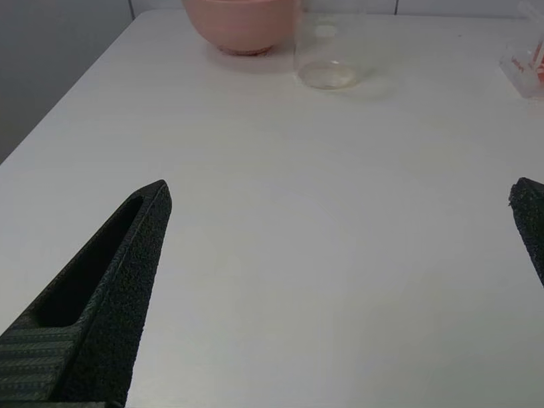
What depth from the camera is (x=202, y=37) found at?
523mm

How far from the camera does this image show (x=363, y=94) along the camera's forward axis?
452mm

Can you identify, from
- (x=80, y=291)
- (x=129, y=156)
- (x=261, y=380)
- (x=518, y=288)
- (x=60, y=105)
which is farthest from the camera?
(x=60, y=105)

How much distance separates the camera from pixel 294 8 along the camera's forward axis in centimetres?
47.8

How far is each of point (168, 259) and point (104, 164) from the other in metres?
0.132

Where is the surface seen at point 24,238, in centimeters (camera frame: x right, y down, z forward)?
(-17.5, 2.5, 32.1)

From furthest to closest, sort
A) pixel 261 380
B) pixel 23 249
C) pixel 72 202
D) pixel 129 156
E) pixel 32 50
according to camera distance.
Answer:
pixel 32 50 > pixel 129 156 > pixel 72 202 > pixel 23 249 > pixel 261 380

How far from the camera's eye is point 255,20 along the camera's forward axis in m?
0.475

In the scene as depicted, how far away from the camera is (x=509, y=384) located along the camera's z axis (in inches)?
8.68

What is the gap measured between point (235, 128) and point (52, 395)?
1.193 ft

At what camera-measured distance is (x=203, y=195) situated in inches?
13.63

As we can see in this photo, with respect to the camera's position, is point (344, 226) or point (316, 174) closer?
point (344, 226)

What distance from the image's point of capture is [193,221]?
1.067 ft

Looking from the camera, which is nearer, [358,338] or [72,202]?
[358,338]

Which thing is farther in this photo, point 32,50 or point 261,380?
point 32,50

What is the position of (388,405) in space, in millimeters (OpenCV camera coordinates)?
(60, 104, 217)

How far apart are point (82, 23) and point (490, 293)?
27.92 inches

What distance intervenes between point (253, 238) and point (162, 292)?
71 mm

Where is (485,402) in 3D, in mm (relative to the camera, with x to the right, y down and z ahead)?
(111, 104, 214)

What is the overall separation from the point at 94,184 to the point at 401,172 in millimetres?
252

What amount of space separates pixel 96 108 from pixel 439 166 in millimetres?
340

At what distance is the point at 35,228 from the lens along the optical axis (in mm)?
329

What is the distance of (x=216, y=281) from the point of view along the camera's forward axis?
0.926 ft
